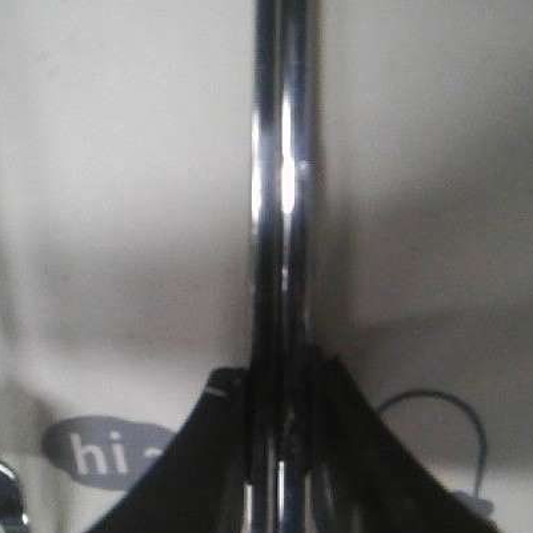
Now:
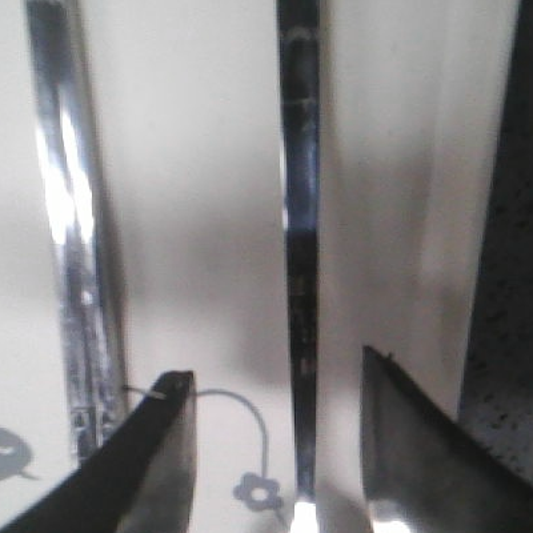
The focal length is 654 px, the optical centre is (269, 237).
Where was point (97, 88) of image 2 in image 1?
[322, 15]
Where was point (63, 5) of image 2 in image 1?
out of view
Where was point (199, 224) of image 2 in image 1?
[429, 188]
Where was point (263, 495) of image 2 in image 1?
hidden
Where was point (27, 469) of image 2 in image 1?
hidden
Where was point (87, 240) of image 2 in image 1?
[288, 206]
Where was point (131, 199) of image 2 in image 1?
[347, 156]
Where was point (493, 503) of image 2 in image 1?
on the gripper
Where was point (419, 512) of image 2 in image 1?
on the gripper
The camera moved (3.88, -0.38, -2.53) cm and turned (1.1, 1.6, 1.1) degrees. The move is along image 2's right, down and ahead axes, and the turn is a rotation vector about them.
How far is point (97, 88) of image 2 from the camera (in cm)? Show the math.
Match in image 1: (322, 15)
Lens distortion: small
Without the rotation = (322, 15) rotated by (-1.1, -1.6, -1.1) degrees = (299, 29)
Disparity in x = 299 - 97 = 202 px
Pixels from centre = 299 - 269 = 30 px
Depth = (focal length * move right - pixels from centre * move ahead) / disparity = (654 * 3.88 - 30 * (-2.53)) / 202 = (2537.52 - (-75.9)) / 202 = 2613.42 / 202 = 12.9 cm
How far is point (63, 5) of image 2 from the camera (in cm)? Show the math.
Match in image 1: out of view, so can't triangulate
Depth ~ 12.4 cm
